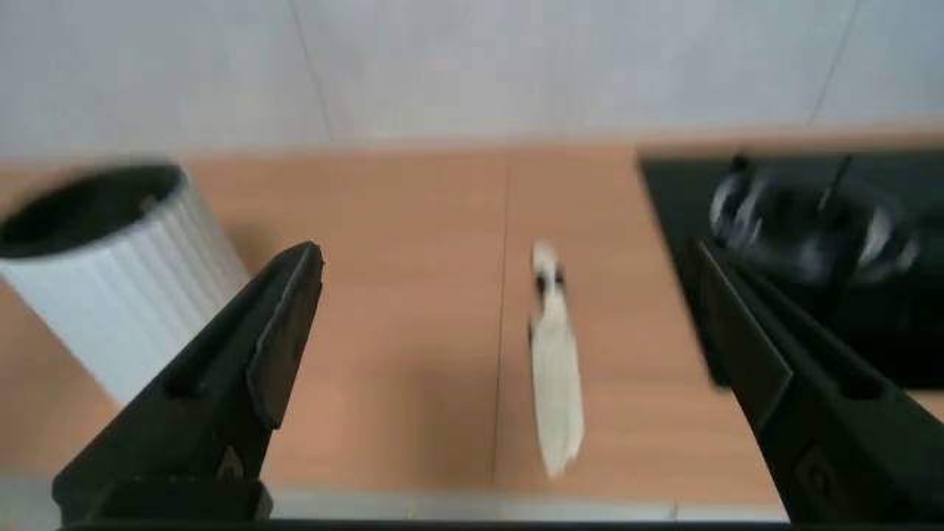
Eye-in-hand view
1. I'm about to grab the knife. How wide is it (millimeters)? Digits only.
43
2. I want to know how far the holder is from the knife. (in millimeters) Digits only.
358
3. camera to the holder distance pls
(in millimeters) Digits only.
329
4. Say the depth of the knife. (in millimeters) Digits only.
450
